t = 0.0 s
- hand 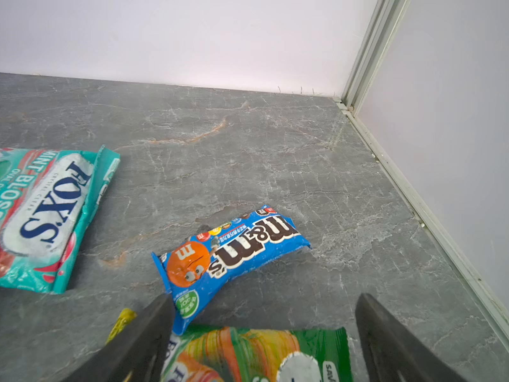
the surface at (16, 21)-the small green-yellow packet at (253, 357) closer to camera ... small green-yellow packet at (253, 357)
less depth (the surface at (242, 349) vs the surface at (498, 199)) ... surface at (242, 349)
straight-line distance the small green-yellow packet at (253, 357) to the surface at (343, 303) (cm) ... 9
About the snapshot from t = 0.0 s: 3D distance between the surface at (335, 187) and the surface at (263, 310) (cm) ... 16
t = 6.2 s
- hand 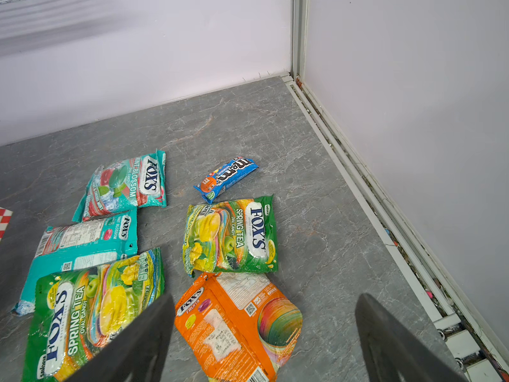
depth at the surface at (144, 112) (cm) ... 59
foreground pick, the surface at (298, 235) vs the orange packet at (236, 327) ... orange packet at (236, 327)
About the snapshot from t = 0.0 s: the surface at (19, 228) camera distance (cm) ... 16
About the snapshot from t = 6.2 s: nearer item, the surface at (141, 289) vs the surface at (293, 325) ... surface at (293, 325)
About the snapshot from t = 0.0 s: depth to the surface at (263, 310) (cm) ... 17
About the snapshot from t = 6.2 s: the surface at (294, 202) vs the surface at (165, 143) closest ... surface at (294, 202)
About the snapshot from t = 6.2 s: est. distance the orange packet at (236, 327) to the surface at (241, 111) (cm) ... 44
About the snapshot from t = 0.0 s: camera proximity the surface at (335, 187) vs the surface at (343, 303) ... surface at (343, 303)
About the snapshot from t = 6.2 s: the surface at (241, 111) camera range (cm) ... 54
